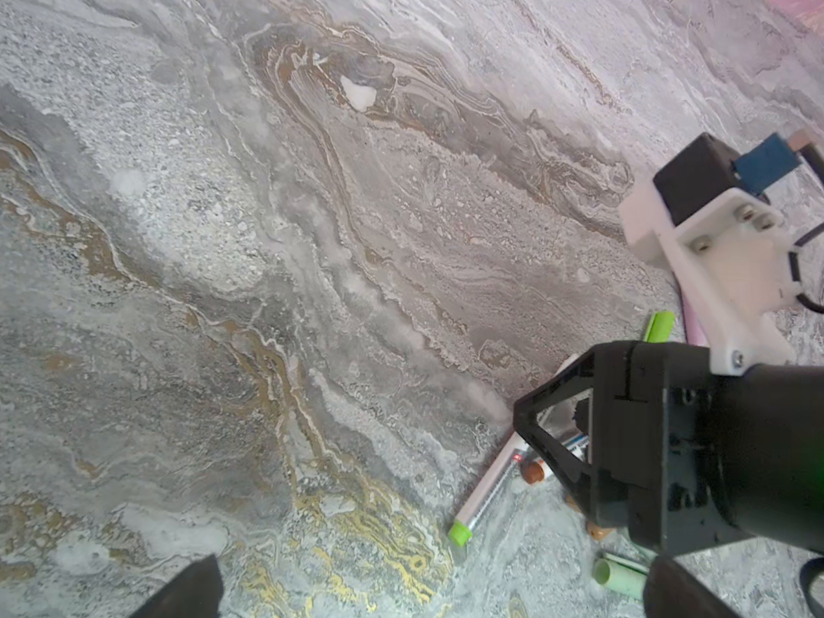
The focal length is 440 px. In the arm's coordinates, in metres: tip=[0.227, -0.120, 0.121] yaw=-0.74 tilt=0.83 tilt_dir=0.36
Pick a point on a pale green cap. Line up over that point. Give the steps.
Pale green cap: at (620, 574)
Where the gripper would land: (312, 519)
Gap right in the picture ≈ 0.170 m
Gap up in the picture ≈ -0.037 m
Picture right, in the arm's axes = (cos(yaw), sin(yaw)) = (cos(-0.74), sin(-0.74)) = (0.738, -0.674)
Picture up, in the arm's axes = (-sin(yaw), cos(yaw)) = (0.674, 0.738)
Move = gap right × picture right + gap up × picture up = 0.170 × (0.738, -0.674) + (-0.037) × (0.674, 0.738) = (0.101, -0.142) m
Goal = tip + move = (0.227, -0.120) + (0.101, -0.142) = (0.328, -0.262) m
Distance to move = √(0.101² + (-0.142)²) = 0.174 m
Already lined up (within 0.02 m)? 0.174 ≥ 0.02, so no
